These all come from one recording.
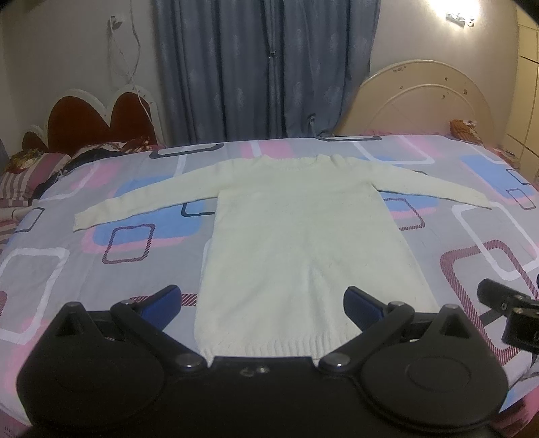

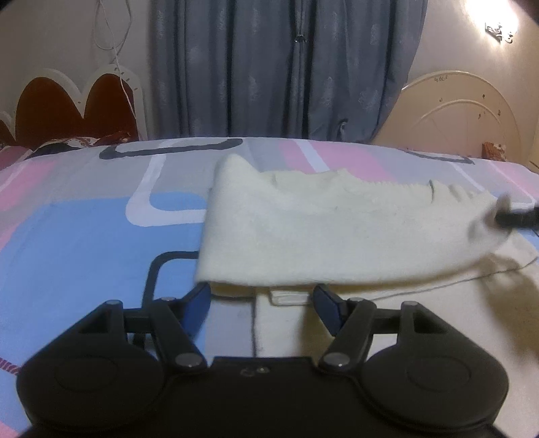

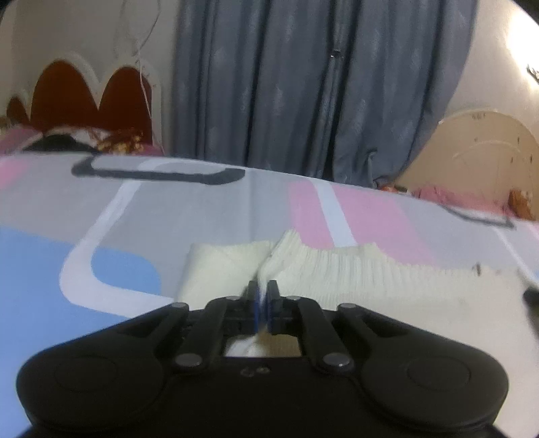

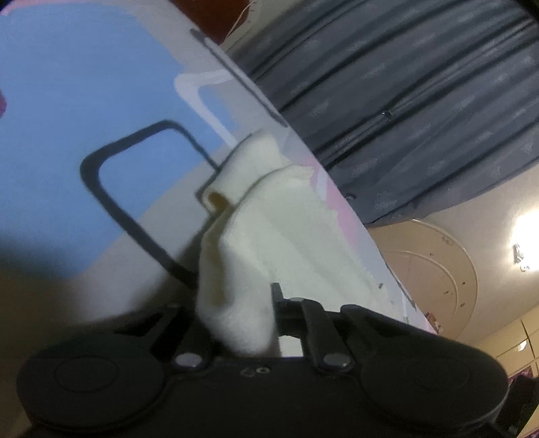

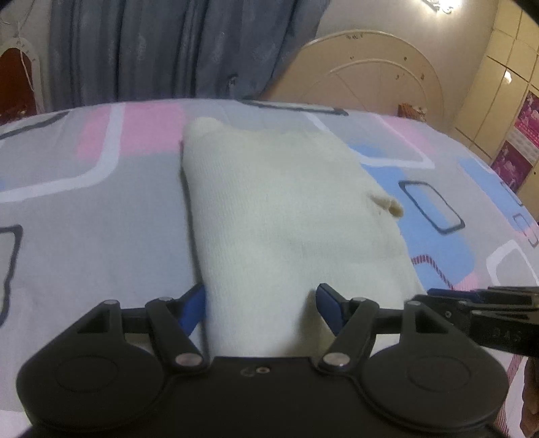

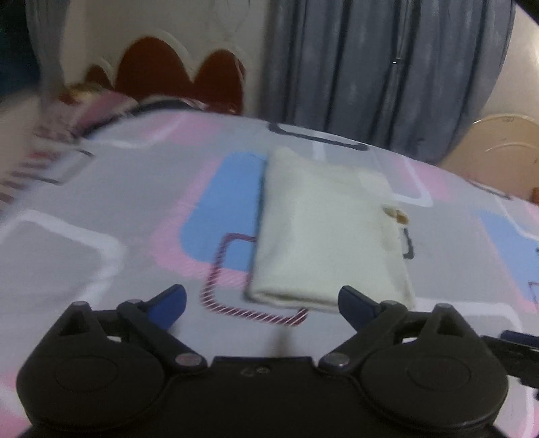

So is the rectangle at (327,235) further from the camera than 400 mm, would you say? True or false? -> False.
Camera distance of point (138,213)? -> Roughly 299 mm.
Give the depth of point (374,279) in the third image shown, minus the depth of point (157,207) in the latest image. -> -128 mm.
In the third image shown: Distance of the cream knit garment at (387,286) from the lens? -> Roughly 180 mm.
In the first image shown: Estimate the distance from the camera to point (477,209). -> Roughly 477 mm.
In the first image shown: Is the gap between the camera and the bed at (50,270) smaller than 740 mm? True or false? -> True.
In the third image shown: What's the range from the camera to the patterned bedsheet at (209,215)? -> Roughly 232 mm.
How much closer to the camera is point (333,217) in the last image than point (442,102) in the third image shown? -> 550 mm.
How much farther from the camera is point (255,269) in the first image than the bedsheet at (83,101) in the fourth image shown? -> 284 mm.
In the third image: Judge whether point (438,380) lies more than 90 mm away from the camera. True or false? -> False.
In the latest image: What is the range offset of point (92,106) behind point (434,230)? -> Roughly 657 mm.
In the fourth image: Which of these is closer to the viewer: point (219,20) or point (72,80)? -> Point (72,80).
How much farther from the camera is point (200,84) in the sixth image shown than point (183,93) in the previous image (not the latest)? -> 231 mm.
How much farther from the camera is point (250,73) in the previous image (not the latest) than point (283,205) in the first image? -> 517 mm.
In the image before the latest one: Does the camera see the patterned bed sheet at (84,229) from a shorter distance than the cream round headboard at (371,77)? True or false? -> True.
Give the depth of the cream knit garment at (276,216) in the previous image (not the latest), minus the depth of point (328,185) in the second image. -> -110 mm.
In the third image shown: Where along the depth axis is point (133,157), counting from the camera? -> Roughly 316 mm.
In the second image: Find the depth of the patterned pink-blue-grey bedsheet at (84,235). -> Roughly 202 mm.
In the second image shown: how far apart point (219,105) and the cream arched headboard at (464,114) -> Roughly 1584 mm.
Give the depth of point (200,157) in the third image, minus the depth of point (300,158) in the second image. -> 747 mm.
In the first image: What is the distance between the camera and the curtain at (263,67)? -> Roughly 1323 mm.
